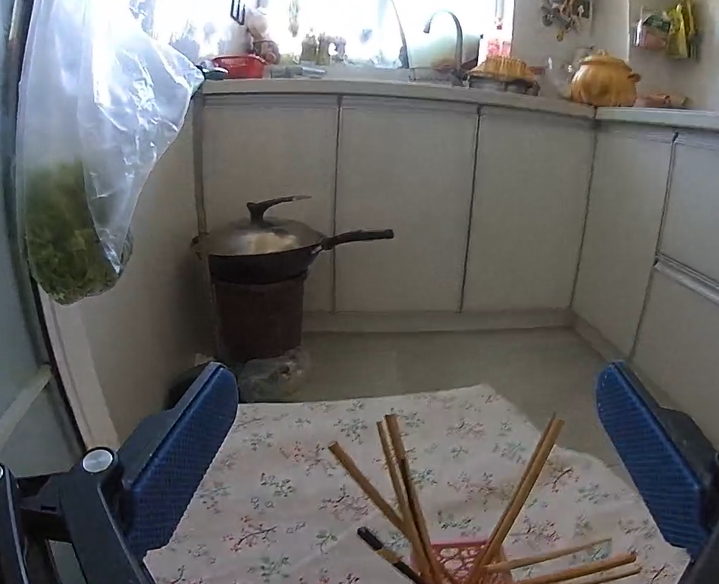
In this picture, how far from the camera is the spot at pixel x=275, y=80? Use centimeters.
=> 110.1 cm
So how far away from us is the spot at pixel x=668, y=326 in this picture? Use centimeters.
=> 89.9 cm
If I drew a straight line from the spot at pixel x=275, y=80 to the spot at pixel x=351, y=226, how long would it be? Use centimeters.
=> 47.1 cm
